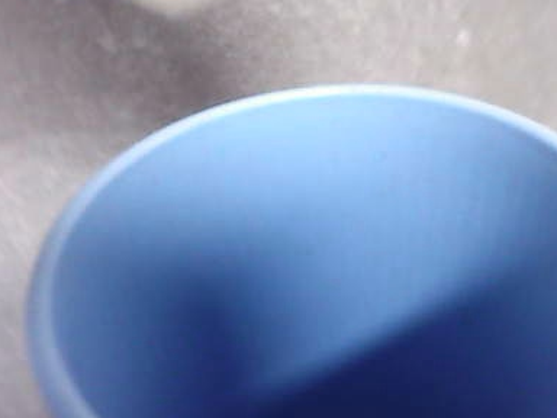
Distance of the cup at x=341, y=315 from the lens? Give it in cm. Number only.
13.2
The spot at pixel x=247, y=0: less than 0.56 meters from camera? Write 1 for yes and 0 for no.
1
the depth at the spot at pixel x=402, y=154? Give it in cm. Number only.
11.4
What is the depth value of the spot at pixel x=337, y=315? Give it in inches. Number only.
5.2
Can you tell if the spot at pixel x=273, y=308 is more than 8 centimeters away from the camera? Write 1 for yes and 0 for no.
1
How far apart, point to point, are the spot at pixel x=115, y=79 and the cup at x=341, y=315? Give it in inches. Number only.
5.1
